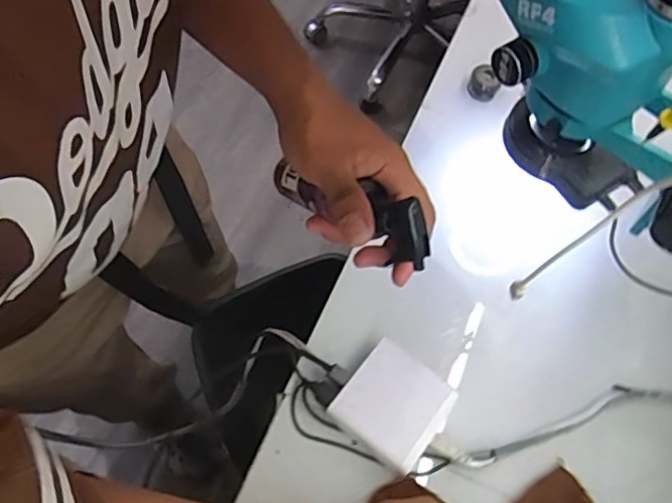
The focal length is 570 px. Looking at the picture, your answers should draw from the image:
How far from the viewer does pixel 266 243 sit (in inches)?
55.99

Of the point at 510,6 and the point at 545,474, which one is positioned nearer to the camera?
the point at 510,6

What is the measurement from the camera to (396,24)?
1615mm

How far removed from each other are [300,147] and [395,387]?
0.236 meters

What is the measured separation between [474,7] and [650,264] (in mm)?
409

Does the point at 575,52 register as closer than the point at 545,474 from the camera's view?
Yes

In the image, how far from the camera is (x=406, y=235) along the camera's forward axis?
0.336 m

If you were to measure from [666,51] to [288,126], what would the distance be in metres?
0.250

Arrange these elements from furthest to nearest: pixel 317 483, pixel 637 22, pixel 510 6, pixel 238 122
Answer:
1. pixel 238 122
2. pixel 317 483
3. pixel 510 6
4. pixel 637 22

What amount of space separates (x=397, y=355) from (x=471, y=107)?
0.348 metres

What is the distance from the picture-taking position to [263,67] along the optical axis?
1.307 ft

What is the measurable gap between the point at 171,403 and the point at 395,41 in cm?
113.1

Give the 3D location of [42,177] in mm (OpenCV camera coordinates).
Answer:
(-110, -28, 214)

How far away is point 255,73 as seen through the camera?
16.30 inches

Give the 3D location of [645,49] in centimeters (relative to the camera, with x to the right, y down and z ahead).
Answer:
(20.1, -13.1, 36.9)

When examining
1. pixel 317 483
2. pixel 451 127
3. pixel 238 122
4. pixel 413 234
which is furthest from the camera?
pixel 238 122

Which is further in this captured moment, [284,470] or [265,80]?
[284,470]

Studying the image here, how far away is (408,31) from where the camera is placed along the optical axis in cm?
158.7

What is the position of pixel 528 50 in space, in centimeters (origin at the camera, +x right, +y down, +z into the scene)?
(13.9, -14.5, 41.0)

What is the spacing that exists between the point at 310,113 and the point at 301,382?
267 mm

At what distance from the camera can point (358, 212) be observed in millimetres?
338

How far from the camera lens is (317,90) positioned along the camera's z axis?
37.5cm

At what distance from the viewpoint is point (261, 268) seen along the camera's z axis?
55.34 inches
